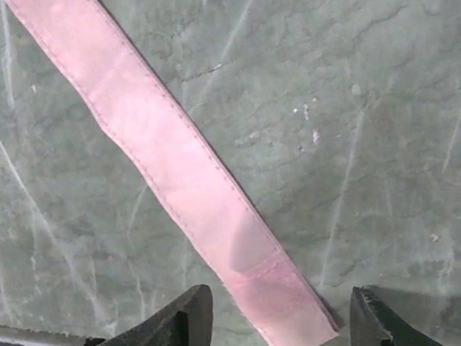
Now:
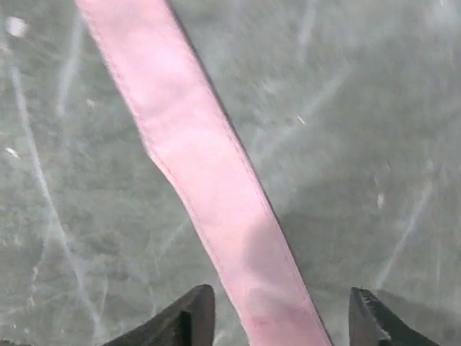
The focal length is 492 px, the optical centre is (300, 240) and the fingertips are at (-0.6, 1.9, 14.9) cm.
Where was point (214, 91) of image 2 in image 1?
[136, 50]
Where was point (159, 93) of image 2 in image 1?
[92, 63]
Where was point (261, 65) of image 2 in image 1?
[171, 12]
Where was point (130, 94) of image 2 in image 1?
[67, 70]
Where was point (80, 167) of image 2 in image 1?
[42, 154]
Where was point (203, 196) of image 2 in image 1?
[157, 161]
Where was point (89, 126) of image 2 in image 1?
[39, 111]
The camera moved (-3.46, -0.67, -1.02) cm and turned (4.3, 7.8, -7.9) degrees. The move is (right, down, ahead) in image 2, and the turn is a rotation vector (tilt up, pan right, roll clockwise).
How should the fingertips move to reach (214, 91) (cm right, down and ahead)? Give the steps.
Same point in image 1: (136, 50)
Lens distortion: small
Without the rotation = (136, 50) rotated by (-4.3, -7.8, 7.9) degrees = (90, 57)
Disparity in x = 90 - 214 = -124 px
Pixels from centre = 90 - 300 = -210 px
Depth = (focal length × move right - pixels from centre × move ahead) / disparity = (492 × (-3.46) - (-210) × (-1.02)) / (-124) = (-1702.32 - 214.2) / (-124) = -1916.52 / (-124) = 15.5 cm
Right of the camera = (x - centre x) × depth / focal length = (214 - 300) × 15.5 / 492 = -2.7 cm
Down from the camera = (y - centre y) × depth / focal length = (91 - 240) × 15.5 / 492 = -4.7 cm
Offset = (right, down, depth) - fingertips = (-2.7, -4.7, 15.5) - (-0.6, 1.9, 14.9) = (-2.1, -6.6, 0.6) cm
Would the fingertips close on that exact spot? no
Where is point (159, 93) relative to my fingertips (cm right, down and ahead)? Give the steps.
Same point in image 1: (92, 63)
Lens distortion: small
Without the rotation = (92, 63) rotated by (-4.3, -7.8, 7.9) degrees = (41, 61)
Disparity in x = 41 - 159 = -118 px
Pixels from centre = 41 - 300 = -259 px
Depth = (focal length × move right - pixels from centre × move ahead) / disparity = (492 × (-3.46) - (-259) × (-1.02)) / (-118) = (-1702.32 - 264.18) / (-118) = -1966.5 / (-118) = 16.7 cm
Right of the camera = (x - centre x) × depth / focal length = (159 - 300) × 16.7 / 492 = -4.8 cm
Down from the camera = (y - centre y) × depth / focal length = (93 - 240) × 16.7 / 492 = -5.0 cm
Offset = (right, down, depth) - fingertips = (-4.8, -5.0, 16.7) - (-0.6, 1.9, 14.9) = (-4.2, -6.9, 1.8) cm
Would the fingertips close on that exact spot? no
